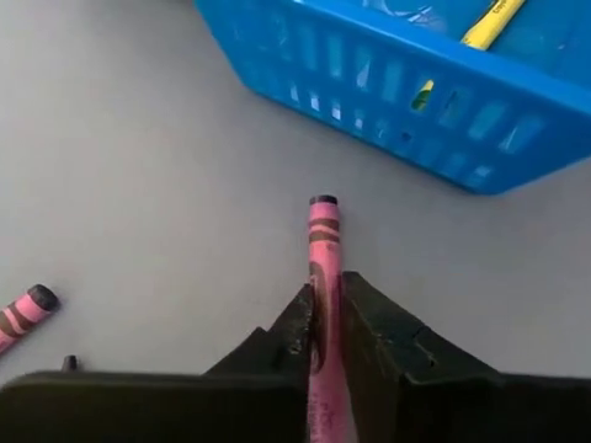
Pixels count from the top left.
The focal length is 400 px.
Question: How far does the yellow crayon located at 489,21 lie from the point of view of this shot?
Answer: 0.126 meters

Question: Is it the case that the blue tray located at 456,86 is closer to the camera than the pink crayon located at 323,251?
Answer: yes

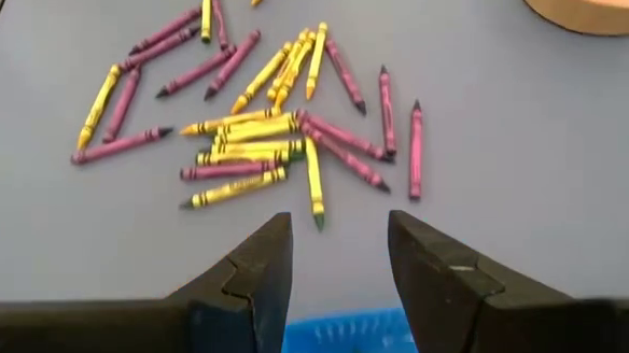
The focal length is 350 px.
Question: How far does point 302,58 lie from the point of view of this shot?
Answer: 0.335 meters

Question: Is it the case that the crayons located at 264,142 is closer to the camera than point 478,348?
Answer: no

